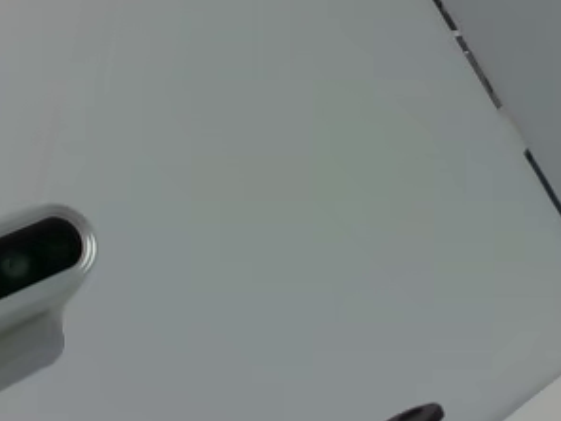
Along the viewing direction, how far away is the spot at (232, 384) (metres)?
Close to 0.782 m.

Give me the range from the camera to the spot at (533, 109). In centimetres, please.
Roughly 76.7 cm.

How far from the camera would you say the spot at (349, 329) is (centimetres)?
The camera is 80.1 cm from the spot at (349, 329).

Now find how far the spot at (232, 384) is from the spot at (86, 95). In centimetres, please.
21.6 cm

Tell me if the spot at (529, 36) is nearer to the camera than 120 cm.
Yes.

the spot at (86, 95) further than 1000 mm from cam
No.

